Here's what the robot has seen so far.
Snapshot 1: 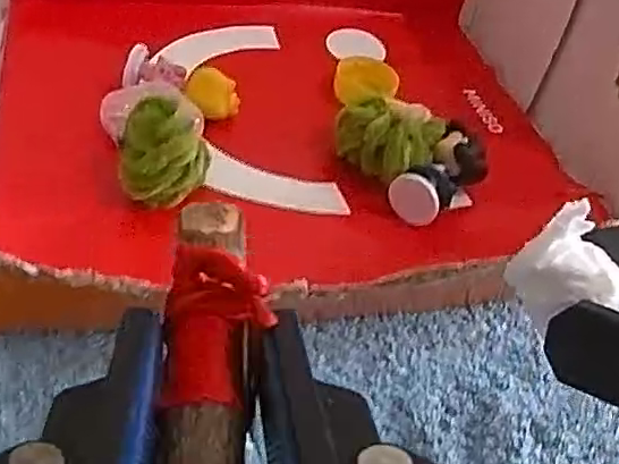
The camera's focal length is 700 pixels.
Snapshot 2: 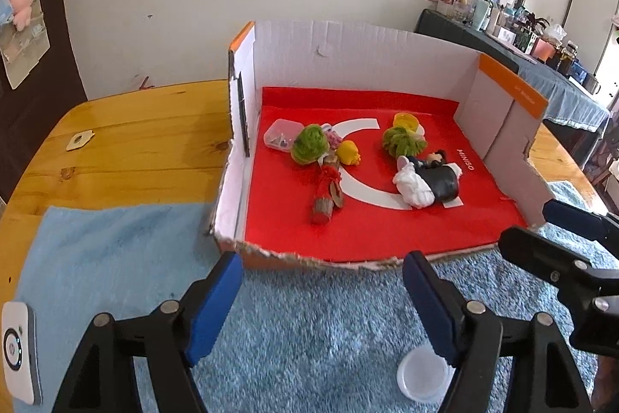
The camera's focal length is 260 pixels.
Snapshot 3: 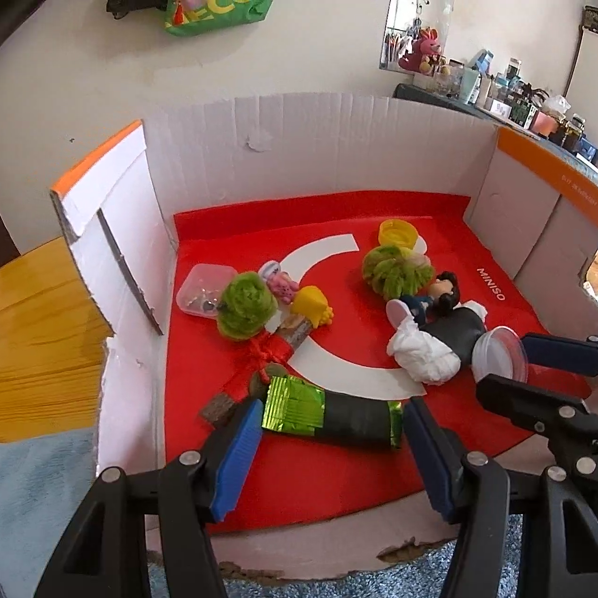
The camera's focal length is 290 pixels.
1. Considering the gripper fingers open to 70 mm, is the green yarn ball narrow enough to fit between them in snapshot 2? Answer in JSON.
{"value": true}
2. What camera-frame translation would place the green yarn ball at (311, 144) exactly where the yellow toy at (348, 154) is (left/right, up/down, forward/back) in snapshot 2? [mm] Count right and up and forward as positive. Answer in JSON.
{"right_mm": 33, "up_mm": -6, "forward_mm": 14}
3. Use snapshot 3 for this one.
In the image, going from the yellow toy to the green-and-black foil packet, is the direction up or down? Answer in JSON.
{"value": "down"}
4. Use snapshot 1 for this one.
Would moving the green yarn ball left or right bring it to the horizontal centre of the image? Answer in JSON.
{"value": "right"}
